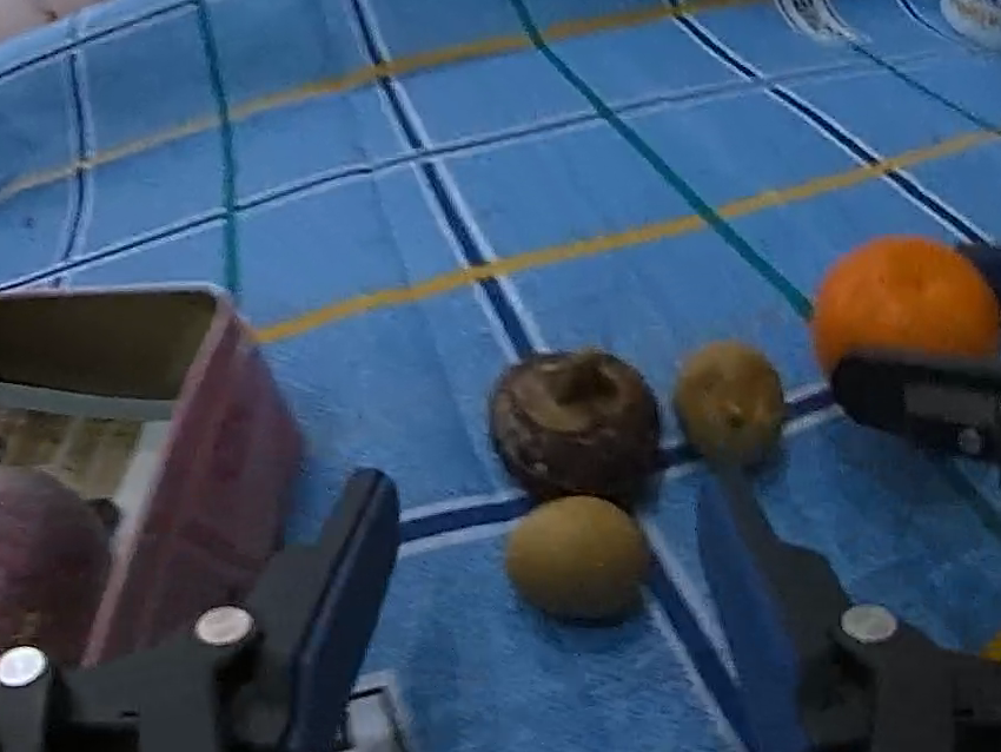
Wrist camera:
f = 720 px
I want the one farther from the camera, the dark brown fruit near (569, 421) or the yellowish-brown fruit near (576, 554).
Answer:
I'd go with the dark brown fruit.
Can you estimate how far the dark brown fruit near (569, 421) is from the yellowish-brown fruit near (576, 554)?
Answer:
Somewhere around 3.1 cm.
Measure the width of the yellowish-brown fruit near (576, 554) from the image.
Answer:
2.7 cm
